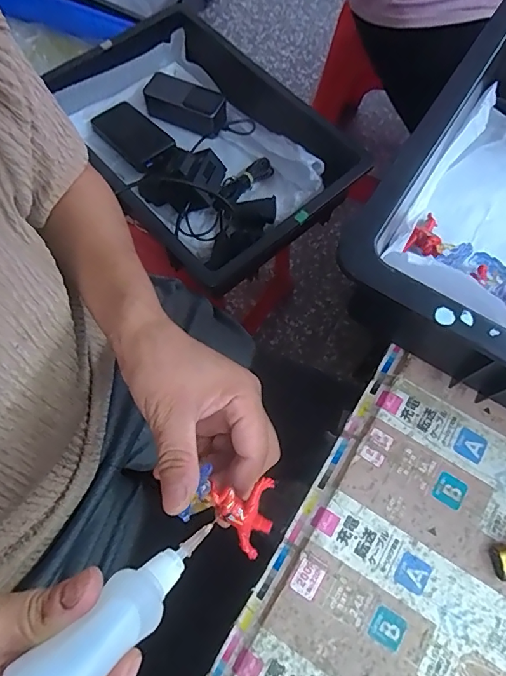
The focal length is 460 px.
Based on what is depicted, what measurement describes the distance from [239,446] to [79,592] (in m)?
0.115

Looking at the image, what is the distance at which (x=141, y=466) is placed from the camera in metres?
0.495

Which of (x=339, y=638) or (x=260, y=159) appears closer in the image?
(x=339, y=638)

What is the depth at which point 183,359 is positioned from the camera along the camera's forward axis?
0.901 ft

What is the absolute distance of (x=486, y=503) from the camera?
0.310 m

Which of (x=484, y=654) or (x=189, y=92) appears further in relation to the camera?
(x=189, y=92)

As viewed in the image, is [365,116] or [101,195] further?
[365,116]

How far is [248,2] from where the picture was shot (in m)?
1.600

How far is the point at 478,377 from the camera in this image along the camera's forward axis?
12.92 inches

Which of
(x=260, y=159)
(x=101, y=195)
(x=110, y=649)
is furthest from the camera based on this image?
(x=260, y=159)

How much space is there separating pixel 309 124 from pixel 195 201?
8.18 inches

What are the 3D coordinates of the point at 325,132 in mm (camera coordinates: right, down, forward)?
(107, -304, 680)

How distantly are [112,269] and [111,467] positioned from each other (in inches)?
7.68

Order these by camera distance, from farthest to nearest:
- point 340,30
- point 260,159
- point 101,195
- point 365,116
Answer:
1. point 365,116
2. point 340,30
3. point 260,159
4. point 101,195

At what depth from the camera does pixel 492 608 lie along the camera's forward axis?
0.286 m

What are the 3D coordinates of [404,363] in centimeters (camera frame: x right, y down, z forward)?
(11.5, 2.0, 34.5)

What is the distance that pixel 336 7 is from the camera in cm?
159.2

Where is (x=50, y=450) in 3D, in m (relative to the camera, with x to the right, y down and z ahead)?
(-0.149, 0.083, 0.334)

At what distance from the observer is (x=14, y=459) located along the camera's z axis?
0.317 metres

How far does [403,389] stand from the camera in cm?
33.6

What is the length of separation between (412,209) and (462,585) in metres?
0.275

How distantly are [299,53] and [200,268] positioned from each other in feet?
4.161

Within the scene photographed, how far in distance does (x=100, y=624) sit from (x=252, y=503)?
0.098 meters
